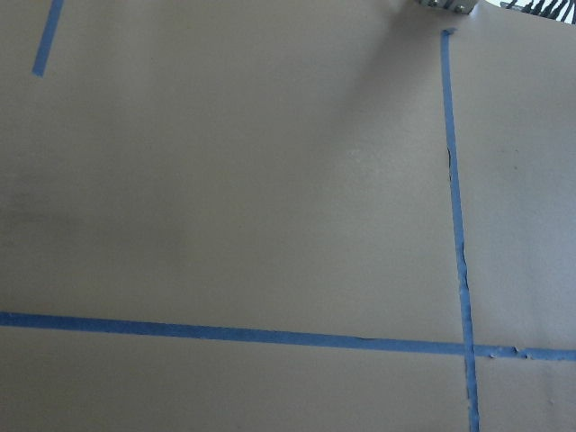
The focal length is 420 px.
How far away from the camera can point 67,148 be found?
35.2cm

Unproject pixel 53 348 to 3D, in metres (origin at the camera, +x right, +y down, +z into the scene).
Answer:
(-0.173, 0.096, 0.308)

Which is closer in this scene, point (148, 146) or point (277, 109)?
point (148, 146)

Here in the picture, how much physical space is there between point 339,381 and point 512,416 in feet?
0.524

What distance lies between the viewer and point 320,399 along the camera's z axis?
13.20 inches

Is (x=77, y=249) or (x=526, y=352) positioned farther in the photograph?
(x=526, y=352)

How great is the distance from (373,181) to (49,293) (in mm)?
291

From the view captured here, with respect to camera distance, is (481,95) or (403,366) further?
(481,95)

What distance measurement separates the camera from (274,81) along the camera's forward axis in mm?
411

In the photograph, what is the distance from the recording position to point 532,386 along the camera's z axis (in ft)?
1.228

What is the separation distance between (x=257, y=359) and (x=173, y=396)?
0.069 meters

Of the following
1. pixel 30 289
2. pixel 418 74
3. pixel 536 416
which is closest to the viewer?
pixel 30 289

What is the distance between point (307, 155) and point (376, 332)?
0.563ft

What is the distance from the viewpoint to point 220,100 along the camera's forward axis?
1.290ft

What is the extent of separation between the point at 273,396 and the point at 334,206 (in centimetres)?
17.0

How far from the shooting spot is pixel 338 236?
0.378 metres

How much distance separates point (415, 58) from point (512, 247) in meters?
0.223

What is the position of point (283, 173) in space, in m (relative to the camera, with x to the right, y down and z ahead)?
(-0.005, -0.042, 0.385)

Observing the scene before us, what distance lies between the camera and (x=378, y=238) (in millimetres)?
385

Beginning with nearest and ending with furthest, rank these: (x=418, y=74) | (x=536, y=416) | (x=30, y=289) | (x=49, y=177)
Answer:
(x=30, y=289), (x=49, y=177), (x=536, y=416), (x=418, y=74)

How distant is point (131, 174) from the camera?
35.6cm

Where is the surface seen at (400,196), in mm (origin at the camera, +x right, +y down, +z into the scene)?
(107, -21, 403)

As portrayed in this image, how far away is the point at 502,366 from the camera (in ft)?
1.226
